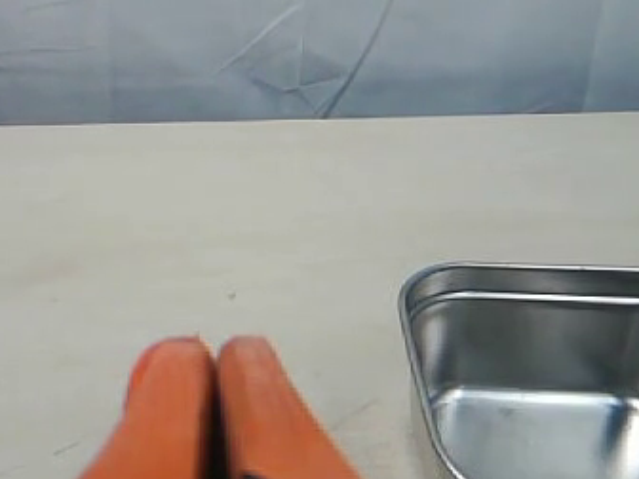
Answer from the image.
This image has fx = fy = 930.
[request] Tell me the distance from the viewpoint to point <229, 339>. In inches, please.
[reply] Close to 18.3 in.
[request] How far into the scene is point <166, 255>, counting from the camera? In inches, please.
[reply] I'd say 21.2 in.
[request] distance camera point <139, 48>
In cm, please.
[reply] Roughly 73.5 cm from the viewpoint.
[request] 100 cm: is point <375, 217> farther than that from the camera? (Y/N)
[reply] N.
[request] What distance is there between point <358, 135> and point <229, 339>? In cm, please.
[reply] Approximately 28.1 cm.
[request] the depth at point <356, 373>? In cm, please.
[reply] 46.1 cm or so.
